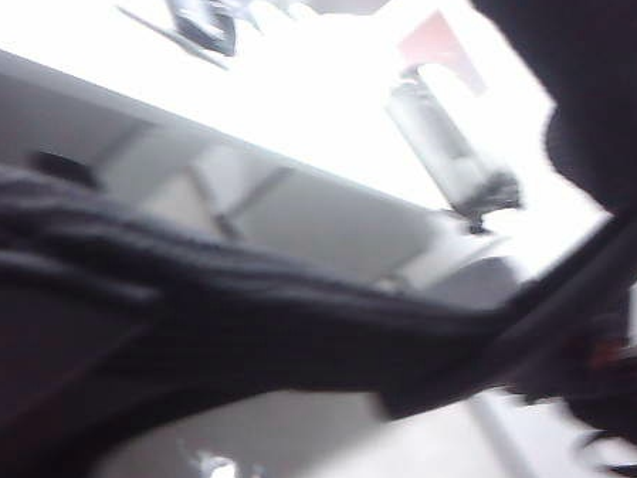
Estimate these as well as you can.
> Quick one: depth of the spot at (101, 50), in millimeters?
about 702 millimeters
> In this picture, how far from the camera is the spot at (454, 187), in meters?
about 1.503 meters
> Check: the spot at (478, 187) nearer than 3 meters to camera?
yep
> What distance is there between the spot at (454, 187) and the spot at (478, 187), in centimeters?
about 6.1 centimeters
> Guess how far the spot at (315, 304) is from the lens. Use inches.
about 5.1 inches
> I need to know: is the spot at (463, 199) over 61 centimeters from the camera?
yep
